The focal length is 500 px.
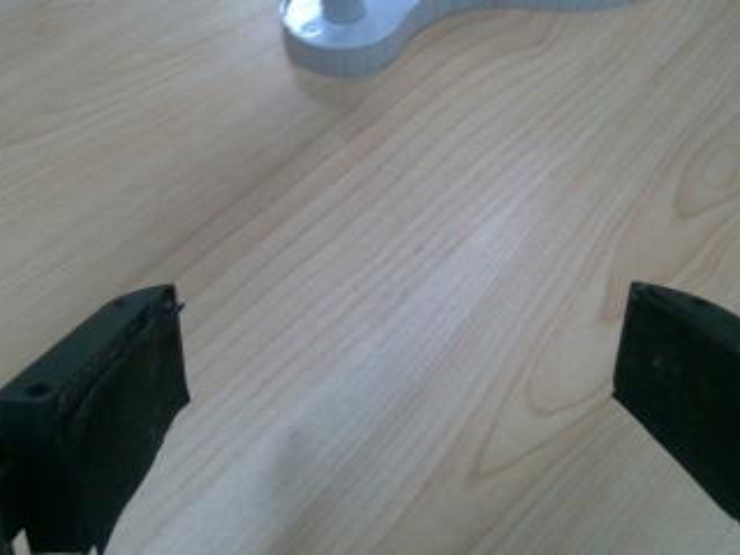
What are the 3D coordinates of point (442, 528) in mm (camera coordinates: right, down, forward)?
(21, 74, 148)

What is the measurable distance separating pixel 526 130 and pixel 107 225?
175 millimetres

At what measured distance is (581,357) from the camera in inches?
6.75

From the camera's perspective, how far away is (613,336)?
175 millimetres

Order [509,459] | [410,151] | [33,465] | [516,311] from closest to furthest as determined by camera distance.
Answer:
[33,465] < [509,459] < [516,311] < [410,151]

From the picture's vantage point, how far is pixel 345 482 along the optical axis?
0.153m

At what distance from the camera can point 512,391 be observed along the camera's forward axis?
16.6 cm

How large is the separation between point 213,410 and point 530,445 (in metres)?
0.102

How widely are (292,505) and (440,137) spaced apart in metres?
0.151

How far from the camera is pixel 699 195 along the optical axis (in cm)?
20.0

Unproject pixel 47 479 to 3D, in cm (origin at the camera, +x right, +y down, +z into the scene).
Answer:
(-3.9, 2.5, 5.9)

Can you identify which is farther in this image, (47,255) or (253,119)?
(253,119)

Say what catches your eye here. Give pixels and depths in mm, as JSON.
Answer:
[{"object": "stand", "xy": [352, 35], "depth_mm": 217}]

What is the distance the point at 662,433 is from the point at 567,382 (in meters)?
0.084

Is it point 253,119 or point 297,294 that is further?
point 253,119

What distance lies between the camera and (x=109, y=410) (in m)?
0.067

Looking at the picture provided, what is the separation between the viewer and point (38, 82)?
0.735 feet

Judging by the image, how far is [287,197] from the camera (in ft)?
0.647
